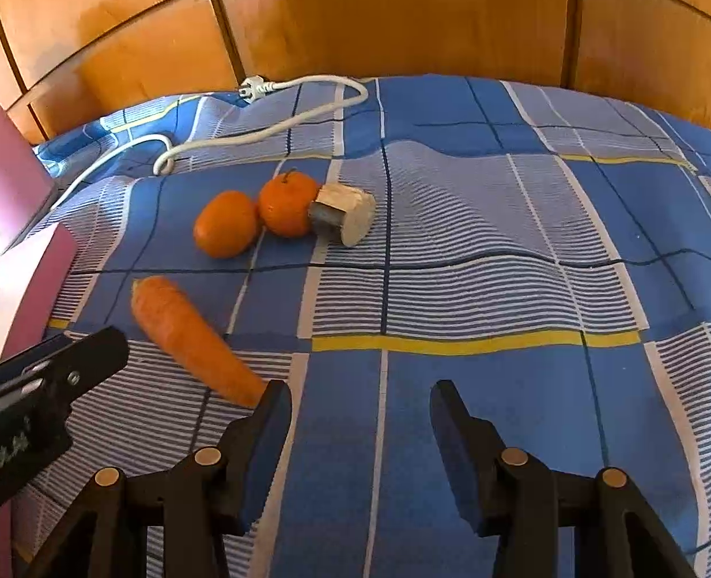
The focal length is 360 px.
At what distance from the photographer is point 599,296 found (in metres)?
0.148

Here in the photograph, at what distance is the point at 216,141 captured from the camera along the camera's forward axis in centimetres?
22.8

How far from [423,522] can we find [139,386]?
0.477 feet

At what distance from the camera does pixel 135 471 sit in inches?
4.79

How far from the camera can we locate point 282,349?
0.158 metres

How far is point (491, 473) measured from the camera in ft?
0.227

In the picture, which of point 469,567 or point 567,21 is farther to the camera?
point 567,21

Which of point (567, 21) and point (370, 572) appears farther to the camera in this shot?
point (567, 21)

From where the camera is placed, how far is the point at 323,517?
0.108 meters

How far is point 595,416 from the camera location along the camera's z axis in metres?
0.114

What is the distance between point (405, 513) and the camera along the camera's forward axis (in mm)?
106

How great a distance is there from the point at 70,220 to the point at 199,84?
0.223 metres

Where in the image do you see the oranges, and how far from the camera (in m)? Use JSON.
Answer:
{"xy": [227, 224], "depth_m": 0.184}

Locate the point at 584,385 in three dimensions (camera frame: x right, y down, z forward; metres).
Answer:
(0.097, 0.040, 0.124)

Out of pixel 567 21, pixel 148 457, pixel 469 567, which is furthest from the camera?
pixel 567 21

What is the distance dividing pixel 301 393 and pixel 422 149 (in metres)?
0.177

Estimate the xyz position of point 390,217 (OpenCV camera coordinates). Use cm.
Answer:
(2.0, -4.1, 20.2)

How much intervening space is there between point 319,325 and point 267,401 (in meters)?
0.064
